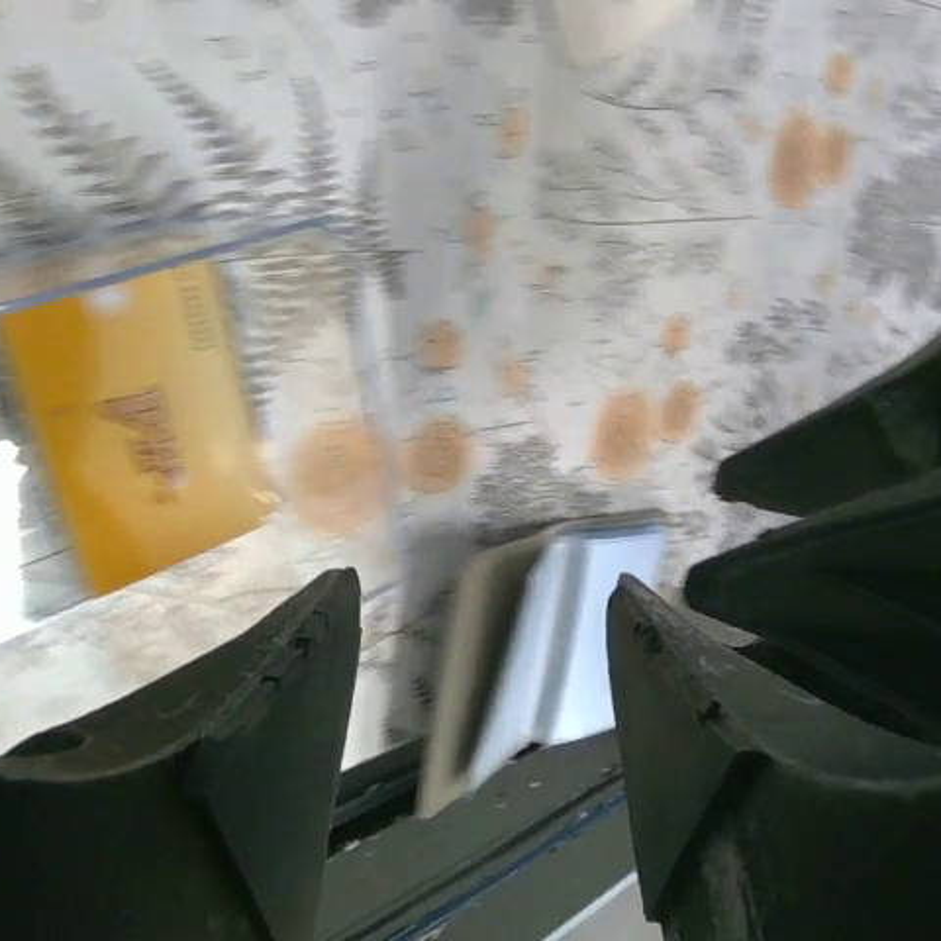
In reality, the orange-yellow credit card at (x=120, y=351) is 55 mm wide.
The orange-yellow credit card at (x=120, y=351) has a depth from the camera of 215 mm.
